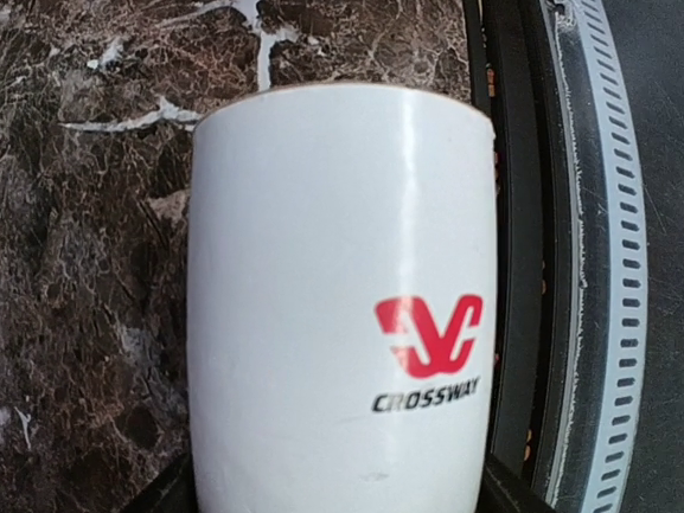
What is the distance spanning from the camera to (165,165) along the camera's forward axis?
14.4 cm

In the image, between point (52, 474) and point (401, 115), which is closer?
point (401, 115)

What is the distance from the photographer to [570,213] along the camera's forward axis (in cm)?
18.4

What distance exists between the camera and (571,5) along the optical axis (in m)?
0.211

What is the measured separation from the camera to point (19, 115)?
0.130 metres

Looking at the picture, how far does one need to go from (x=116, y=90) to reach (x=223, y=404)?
0.147 meters

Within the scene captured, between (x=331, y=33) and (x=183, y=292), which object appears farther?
(x=331, y=33)

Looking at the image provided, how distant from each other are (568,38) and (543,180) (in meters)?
0.109

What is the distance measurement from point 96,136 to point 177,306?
7.7cm

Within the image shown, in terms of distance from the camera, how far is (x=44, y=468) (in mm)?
116

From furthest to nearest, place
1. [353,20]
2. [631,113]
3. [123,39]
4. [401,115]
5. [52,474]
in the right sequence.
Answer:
1. [631,113]
2. [353,20]
3. [123,39]
4. [52,474]
5. [401,115]

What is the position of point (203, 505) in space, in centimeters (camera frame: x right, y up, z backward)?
(-2.6, -4.7, -6.4)

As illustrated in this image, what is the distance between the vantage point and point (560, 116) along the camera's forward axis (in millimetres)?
191

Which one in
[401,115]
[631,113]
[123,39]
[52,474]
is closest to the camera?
[401,115]

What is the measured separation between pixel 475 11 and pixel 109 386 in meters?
0.255

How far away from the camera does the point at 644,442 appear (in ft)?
0.592

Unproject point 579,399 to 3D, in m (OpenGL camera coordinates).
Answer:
(0.118, -0.070, -0.170)

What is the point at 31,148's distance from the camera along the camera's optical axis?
13.1cm

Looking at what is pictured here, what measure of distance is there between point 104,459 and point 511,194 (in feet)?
0.680

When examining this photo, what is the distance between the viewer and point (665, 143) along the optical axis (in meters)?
0.215

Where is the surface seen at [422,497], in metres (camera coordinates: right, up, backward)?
(0.013, -0.037, -0.055)

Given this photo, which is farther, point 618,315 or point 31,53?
point 618,315

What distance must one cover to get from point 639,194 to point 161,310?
0.260 metres
